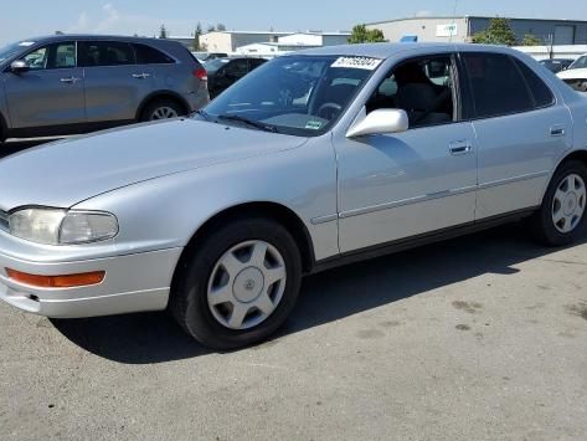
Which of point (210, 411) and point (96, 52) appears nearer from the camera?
point (210, 411)

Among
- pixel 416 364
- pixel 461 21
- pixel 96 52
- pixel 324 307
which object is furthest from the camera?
pixel 461 21

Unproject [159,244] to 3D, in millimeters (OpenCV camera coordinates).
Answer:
(-634, 111, 3070)

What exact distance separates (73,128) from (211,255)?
6792mm

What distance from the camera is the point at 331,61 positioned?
4.22m

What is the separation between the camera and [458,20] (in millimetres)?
71258

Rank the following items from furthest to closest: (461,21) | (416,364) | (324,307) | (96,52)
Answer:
1. (461,21)
2. (96,52)
3. (324,307)
4. (416,364)

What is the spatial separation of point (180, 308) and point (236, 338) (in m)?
0.36

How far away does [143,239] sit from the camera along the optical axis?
9.98 ft

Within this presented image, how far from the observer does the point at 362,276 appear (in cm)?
453

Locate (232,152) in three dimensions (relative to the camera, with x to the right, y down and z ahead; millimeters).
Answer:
(-324, -365, 3440)

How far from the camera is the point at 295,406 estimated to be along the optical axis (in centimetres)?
293

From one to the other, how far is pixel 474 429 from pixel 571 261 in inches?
100

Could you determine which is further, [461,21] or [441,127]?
[461,21]

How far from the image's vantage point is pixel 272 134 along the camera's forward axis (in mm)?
3716

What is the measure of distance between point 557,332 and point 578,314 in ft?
1.09

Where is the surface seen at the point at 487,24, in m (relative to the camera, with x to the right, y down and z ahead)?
(21.48, -21.75, 70.41)

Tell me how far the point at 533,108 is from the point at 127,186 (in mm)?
3123

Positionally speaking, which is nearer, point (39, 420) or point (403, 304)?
point (39, 420)

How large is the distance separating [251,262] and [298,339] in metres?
0.54

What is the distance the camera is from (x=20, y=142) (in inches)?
426

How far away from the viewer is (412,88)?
166 inches

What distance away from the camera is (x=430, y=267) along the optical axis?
4687 millimetres
